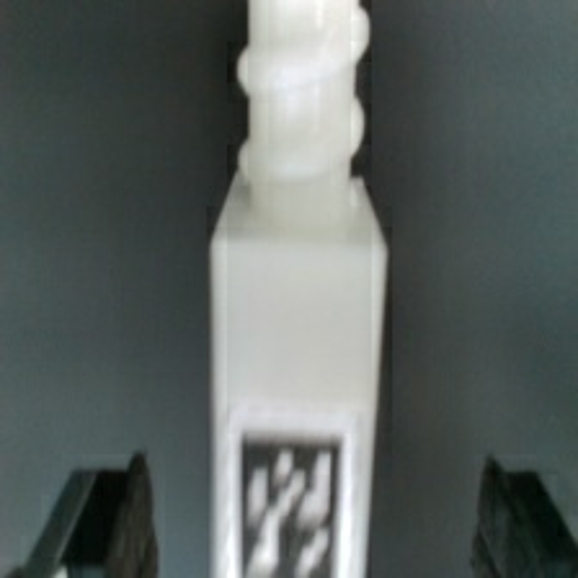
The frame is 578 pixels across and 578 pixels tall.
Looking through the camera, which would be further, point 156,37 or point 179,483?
point 179,483

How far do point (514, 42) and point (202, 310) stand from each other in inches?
3.50

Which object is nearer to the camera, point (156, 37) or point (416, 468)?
point (156, 37)

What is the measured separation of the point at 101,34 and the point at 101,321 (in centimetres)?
4.3

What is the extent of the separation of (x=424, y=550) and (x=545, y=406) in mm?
43

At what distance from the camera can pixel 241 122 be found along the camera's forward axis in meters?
0.104

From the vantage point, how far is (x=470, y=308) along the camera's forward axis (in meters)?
0.113

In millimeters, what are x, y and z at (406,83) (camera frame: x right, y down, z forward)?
(28, -28, 102)

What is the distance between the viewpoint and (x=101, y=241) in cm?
11.0

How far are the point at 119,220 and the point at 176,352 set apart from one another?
25mm

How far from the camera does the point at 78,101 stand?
0.338 feet

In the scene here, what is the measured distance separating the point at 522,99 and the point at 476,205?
0.059 ft

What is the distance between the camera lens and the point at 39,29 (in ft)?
0.327

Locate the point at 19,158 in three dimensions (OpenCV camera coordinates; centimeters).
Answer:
(-7.0, -1.8, 10.5)

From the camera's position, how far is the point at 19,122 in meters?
0.103

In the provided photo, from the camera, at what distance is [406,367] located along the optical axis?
11.6cm

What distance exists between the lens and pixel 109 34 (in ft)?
0.329

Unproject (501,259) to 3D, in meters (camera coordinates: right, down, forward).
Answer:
(0.056, -0.004, 0.111)

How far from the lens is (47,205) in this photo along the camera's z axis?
0.108 metres

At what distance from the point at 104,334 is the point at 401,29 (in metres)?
0.091
